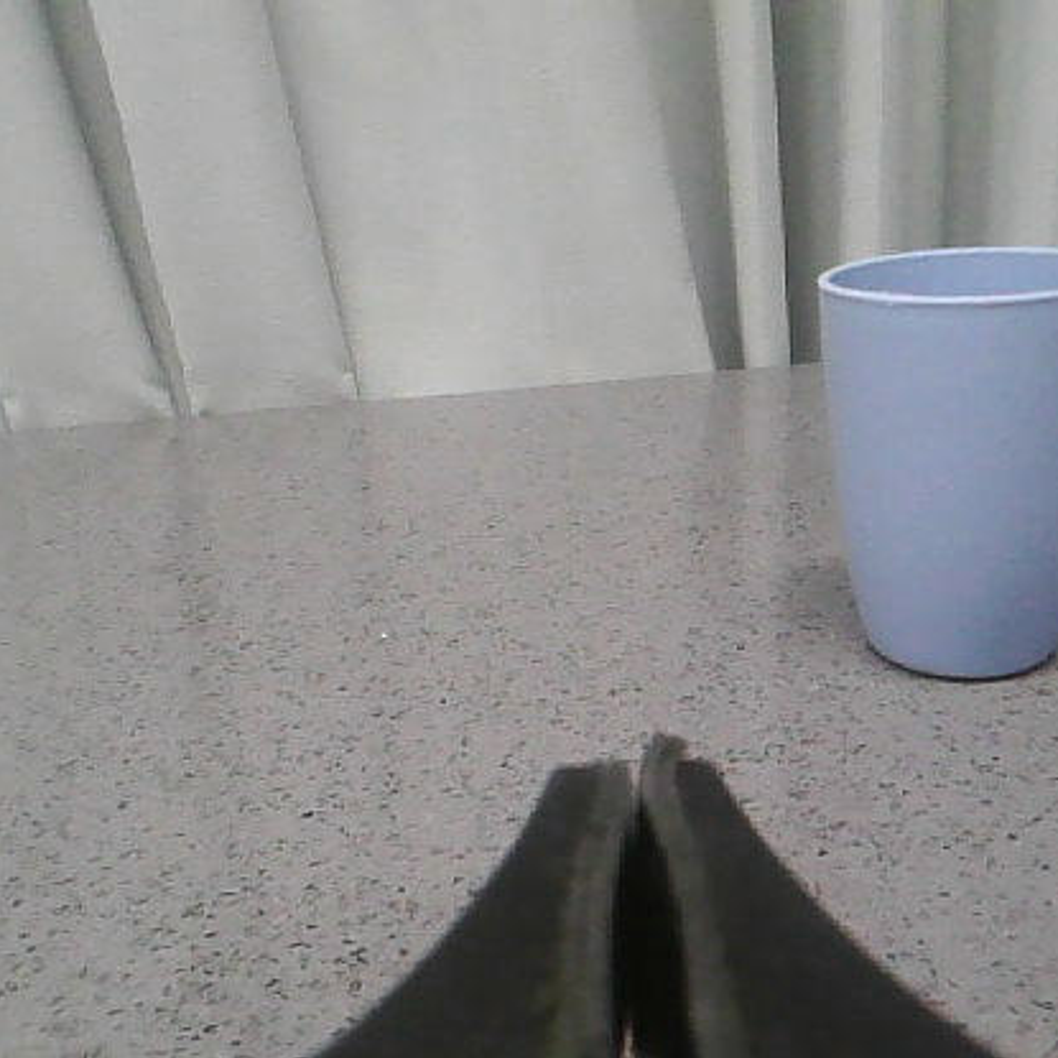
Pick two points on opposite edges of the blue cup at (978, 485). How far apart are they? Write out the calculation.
Physical span: about 12.2 cm
Edge pixels: (978, 248), (978, 679)
Apparent span = 679 - 248 = 431 px
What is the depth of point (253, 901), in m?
0.268
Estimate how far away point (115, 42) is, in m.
0.599
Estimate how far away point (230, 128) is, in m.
0.619
